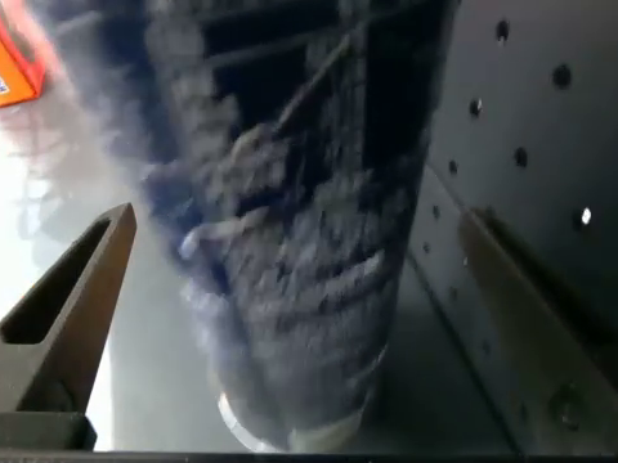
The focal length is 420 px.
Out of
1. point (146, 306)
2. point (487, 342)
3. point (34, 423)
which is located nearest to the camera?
point (34, 423)

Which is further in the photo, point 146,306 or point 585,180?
point 146,306

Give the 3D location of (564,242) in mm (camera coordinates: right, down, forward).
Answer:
(65, 3, 115)

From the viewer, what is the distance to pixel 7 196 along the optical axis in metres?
0.252

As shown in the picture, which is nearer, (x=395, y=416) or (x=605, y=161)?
(x=605, y=161)

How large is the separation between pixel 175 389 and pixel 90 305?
0.357ft

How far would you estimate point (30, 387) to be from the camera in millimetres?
64

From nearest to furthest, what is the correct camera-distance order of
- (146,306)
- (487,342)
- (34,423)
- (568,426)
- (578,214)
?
(34,423) < (568,426) < (578,214) < (487,342) < (146,306)

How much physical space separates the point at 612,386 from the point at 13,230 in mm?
277

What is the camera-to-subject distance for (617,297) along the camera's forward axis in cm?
10.4

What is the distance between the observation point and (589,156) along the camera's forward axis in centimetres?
10.1

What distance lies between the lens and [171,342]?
0.635ft

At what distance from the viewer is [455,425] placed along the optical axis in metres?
0.167

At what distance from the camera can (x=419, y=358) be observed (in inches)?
7.26

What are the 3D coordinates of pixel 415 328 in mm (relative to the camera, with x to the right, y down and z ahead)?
(47, 43, 192)

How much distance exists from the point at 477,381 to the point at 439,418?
2.1 cm

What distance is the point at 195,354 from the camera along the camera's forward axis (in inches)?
7.49

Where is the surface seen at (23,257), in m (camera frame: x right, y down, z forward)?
(-0.160, 0.015, 0.222)

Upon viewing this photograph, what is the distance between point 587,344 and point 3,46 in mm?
367

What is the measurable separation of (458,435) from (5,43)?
36.7cm

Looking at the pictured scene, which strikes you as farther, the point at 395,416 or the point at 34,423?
the point at 395,416

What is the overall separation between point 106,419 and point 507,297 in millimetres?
163

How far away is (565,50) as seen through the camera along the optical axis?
9.9 cm
